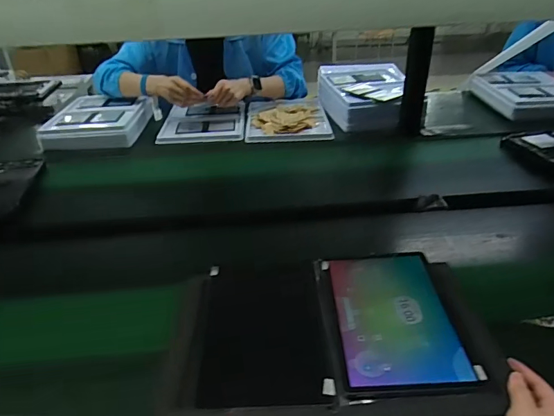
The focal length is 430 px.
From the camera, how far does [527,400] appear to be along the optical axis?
1.515 feet

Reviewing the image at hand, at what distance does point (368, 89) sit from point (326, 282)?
32.49 inches

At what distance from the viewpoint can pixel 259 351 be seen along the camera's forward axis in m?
0.56

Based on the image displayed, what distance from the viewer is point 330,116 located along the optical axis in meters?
1.30

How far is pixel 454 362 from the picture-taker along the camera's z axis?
53.2cm

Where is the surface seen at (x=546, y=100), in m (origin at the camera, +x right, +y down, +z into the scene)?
(0.792, -0.315, 1.280)

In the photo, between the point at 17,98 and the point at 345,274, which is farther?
the point at 17,98

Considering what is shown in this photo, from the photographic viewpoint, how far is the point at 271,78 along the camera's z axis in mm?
1340

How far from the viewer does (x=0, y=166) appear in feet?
3.36

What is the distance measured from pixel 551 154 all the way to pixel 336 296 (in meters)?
0.76

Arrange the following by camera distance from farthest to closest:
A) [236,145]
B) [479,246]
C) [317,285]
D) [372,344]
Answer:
[236,145] → [479,246] → [317,285] → [372,344]

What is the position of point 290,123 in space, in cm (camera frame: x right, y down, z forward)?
(3.9, -24.6, 125.2)

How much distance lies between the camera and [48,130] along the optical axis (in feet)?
3.71

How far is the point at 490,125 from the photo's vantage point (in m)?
1.44

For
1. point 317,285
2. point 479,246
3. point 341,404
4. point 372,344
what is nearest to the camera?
point 341,404

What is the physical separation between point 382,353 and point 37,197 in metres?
0.74

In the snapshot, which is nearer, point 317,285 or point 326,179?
point 317,285

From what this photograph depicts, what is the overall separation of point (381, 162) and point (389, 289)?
49.8 centimetres

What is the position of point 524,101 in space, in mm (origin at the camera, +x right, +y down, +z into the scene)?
(719, -310, 1265)

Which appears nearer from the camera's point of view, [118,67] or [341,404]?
[341,404]

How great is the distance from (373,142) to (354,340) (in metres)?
0.70

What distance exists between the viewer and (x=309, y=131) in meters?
1.21

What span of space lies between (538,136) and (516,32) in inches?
26.57
